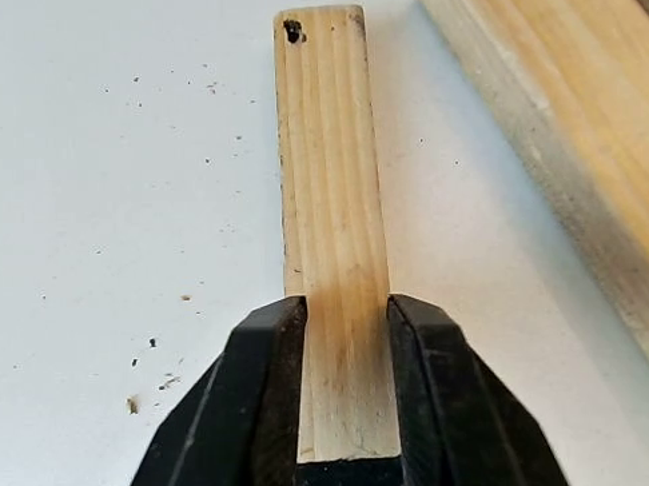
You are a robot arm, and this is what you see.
is point column 371, row 369 closer than 5cm to the camera
A) No
B) Yes
A) No
Find the depth of point column 397, row 91.
A) 77.2cm
B) 42.9cm
C) 13.2cm
D) 23.8cm
C) 13.2cm
Depth of point column 501, row 46 from the viewer?
A) 11.0cm
B) 5.0cm
A) 11.0cm
which of point column 119, row 70 and point column 281, row 254 does the camera see from farther away
A) point column 119, row 70
B) point column 281, row 254
A) point column 119, row 70
How much distance separates the camera from point column 86, row 218?
A) 12.4cm
B) 4.2cm
C) 8.6cm
D) 6.0cm
A) 12.4cm
What depth would a depth sensor at the camera report for point column 593, row 108?
A) 19.6cm
B) 13.9cm
C) 9.9cm
C) 9.9cm
